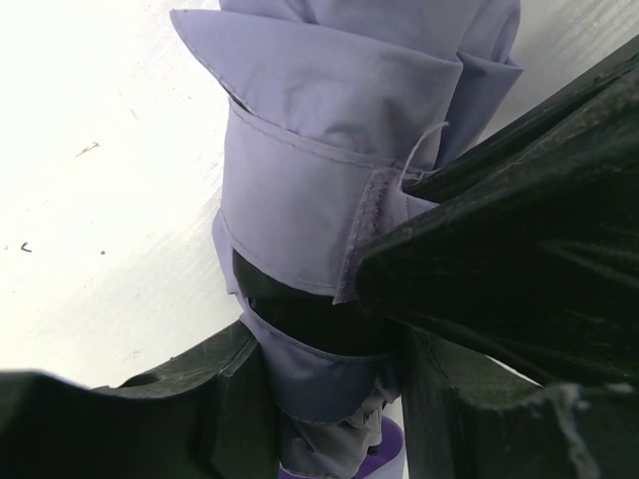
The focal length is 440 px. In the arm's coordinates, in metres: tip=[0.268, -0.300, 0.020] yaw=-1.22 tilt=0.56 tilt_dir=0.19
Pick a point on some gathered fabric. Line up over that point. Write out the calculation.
Gathered fabric: pixel (333, 152)
Where the gripper would land: (349, 296)
Error right in the picture ≈ -0.005 m
Error up in the picture ≈ 0.055 m
Picture right, in the arm's axes = (cos(yaw), sin(yaw)) = (cos(-1.22), sin(-1.22)) = (0.344, -0.939)
Picture up, in the arm's axes = (-sin(yaw), cos(yaw)) = (0.939, 0.344)
Move = error right · picture right + error up · picture up = -0.005 · (0.344, -0.939) + 0.055 · (0.939, 0.344) = (0.050, 0.024) m
New position = tip + move = (0.268, -0.300) + (0.050, 0.024) = (0.318, -0.276) m
Distance to move = √(0.050² + 0.024²) = 0.055 m
Lined up already (within 0.02 m)? 0.055 ≥ 0.02, so no
